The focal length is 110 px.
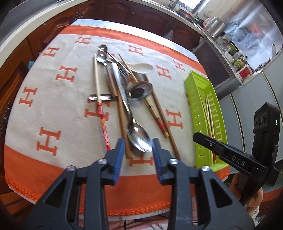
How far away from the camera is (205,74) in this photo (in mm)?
445

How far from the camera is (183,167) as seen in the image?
6.7cm

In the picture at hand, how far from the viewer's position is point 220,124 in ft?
0.88

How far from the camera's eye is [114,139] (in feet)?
0.60

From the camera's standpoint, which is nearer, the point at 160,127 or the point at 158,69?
the point at 160,127

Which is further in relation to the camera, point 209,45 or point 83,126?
point 209,45

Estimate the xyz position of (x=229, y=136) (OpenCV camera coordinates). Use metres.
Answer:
(0.614, 0.172, 0.528)

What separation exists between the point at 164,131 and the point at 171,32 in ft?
3.45

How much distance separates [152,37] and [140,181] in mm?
514

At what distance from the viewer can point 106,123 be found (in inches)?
7.41

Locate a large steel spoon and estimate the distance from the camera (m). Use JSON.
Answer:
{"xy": [140, 140], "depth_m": 0.179}

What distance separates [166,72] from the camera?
31.4 cm

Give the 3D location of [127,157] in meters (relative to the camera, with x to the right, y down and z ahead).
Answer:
(-0.019, 0.080, 0.177)

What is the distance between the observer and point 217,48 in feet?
2.15

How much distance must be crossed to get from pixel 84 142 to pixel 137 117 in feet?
0.36

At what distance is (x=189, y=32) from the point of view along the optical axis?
0.81 m

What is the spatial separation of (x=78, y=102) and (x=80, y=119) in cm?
3.5

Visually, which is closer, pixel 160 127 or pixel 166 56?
pixel 160 127
